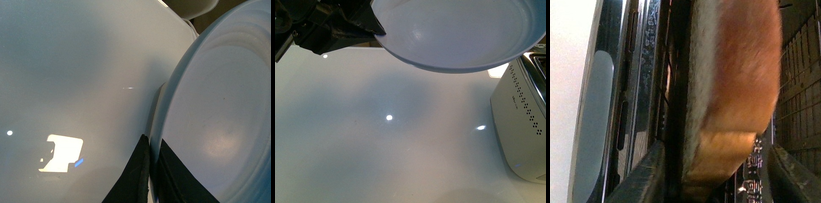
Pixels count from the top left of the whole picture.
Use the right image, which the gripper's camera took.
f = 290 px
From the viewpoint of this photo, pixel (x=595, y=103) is 0.124 meters away.
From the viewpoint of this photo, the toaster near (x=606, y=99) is 0.124 meters away.
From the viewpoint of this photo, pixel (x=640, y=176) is 0.080 meters away.
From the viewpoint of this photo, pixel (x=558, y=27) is 0.349 meters away.
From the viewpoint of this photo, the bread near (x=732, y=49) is 0.065 meters away.
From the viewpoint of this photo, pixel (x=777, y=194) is 0.094 meters away.
